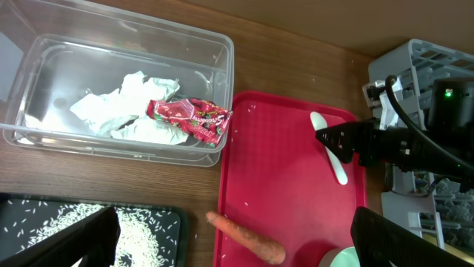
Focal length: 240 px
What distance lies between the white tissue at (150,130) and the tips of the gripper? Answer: About 32.2 cm straight-line.
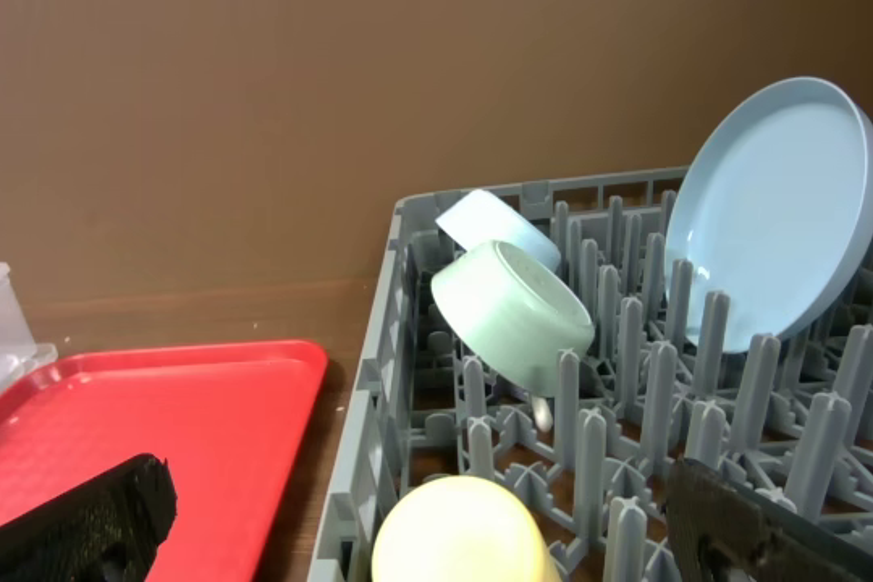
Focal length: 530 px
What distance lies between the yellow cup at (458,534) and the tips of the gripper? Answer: About 9.7 cm straight-line.
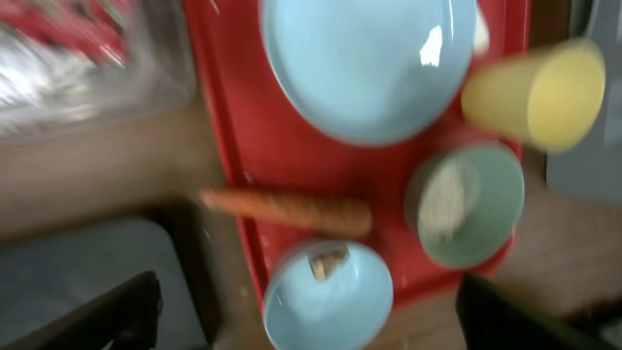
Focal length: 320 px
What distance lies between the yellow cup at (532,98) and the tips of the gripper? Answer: About 23.2 cm straight-line.
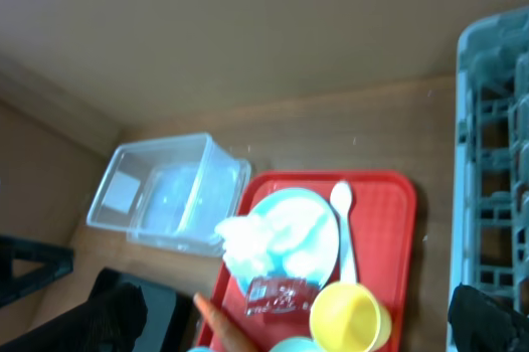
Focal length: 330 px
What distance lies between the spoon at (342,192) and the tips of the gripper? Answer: About 39.6 cm straight-line.
